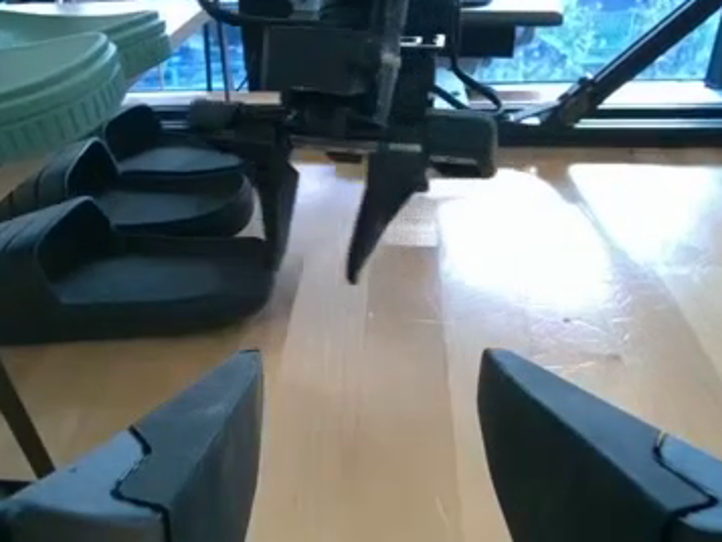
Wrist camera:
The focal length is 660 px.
Depth estimate for the surface at (x=174, y=330), please. (in cm) A rough figure will do.
About 39 cm

Depth estimate for the surface at (x=274, y=466), please. (in cm) A rough figure will do.
About 31 cm

Depth estimate for the surface at (x=676, y=203), please. (in cm) A rough figure will do.
About 53 cm

Depth estimate for the surface at (x=486, y=53), please. (in cm) A rough figure will do.
About 90 cm

